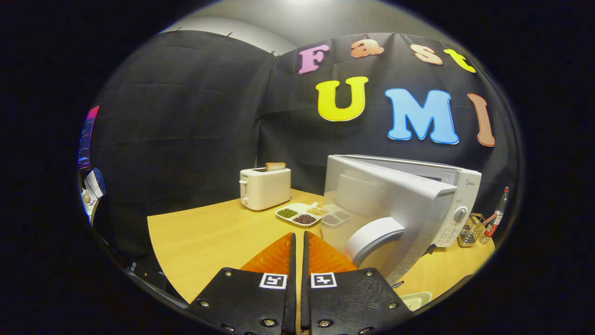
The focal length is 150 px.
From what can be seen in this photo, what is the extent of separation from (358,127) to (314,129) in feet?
0.788

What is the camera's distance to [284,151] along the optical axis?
3.018ft

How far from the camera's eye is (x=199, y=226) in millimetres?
365

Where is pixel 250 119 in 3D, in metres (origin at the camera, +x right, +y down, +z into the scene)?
(-0.343, -0.413, 0.925)

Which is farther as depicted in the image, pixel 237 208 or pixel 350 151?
pixel 350 151

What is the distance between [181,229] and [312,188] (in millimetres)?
684

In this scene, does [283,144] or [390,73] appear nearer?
[390,73]

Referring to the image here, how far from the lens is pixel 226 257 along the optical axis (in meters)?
0.259

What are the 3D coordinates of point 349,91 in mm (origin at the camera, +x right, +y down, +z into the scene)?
(251, -494, 662)

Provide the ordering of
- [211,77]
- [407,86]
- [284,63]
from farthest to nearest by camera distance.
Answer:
[284,63] > [211,77] > [407,86]

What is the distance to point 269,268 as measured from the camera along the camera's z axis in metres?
0.078

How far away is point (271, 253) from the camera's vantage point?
0.097 meters

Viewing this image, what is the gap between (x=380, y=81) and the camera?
1.819 ft

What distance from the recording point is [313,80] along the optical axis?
0.773 metres

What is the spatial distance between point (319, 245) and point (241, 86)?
108.9 centimetres

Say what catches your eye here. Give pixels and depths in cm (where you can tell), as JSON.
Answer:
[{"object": "white microwave", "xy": [458, 195]}, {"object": "wooden table", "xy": [204, 237], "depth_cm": 31.6}, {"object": "wire basket", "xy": [471, 229]}, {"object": "red-capped bottle", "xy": [497, 217]}, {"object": "curved white handle", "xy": [371, 237]}, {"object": "white toaster", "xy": [265, 187], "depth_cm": 53.8}]

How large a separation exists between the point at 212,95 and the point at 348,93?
0.780 m

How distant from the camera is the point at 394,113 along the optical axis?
54.9 centimetres
